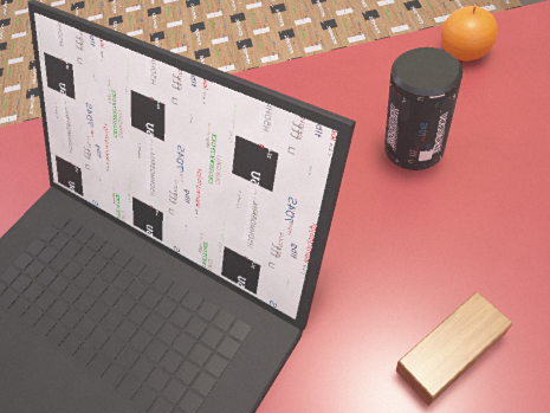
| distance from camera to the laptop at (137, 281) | 0.539m |
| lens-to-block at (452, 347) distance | 0.453m |
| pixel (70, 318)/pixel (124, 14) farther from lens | Pixel (124, 14) |
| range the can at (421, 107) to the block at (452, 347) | 0.218m |
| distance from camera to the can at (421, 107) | 0.504m |
